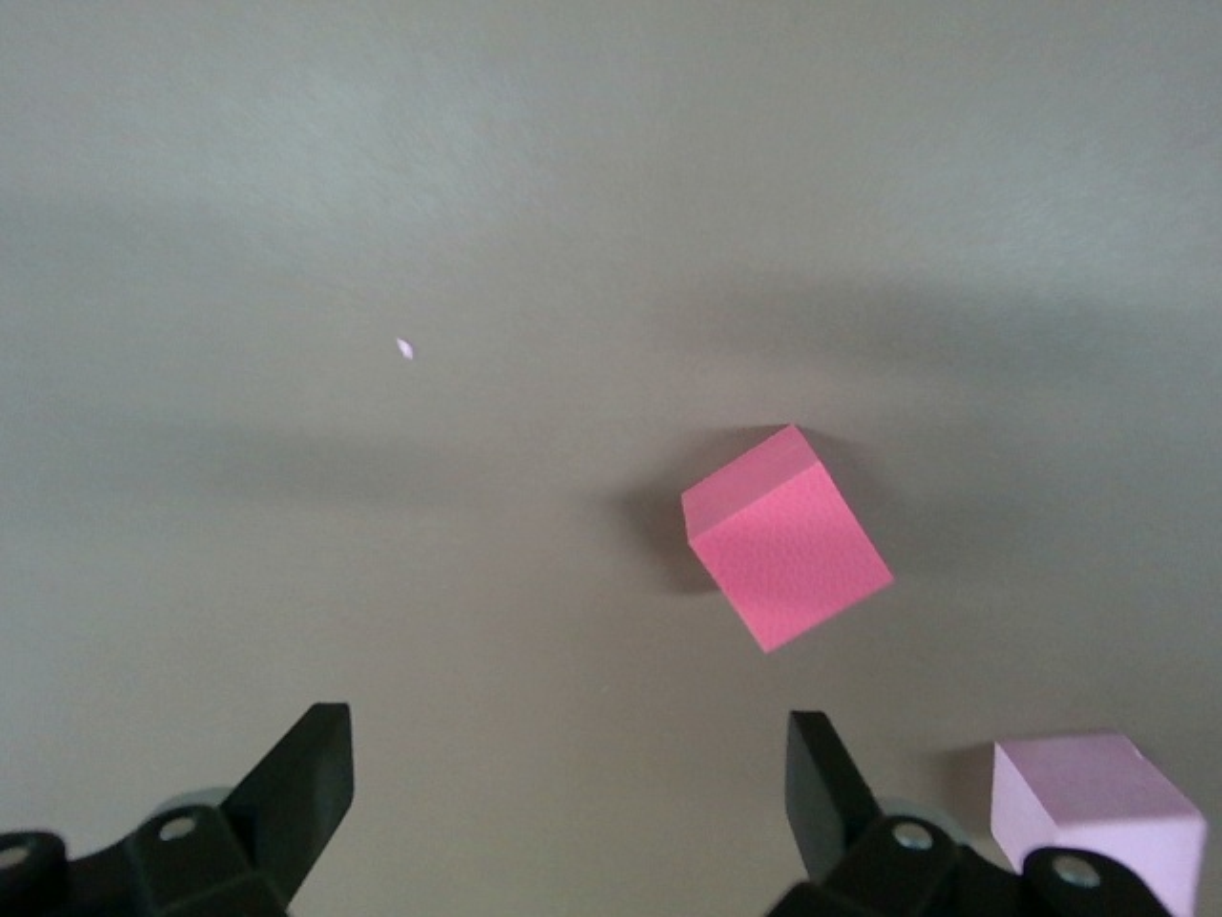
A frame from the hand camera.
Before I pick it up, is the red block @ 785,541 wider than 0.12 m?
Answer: no
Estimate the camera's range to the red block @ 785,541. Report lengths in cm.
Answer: 28.3 cm
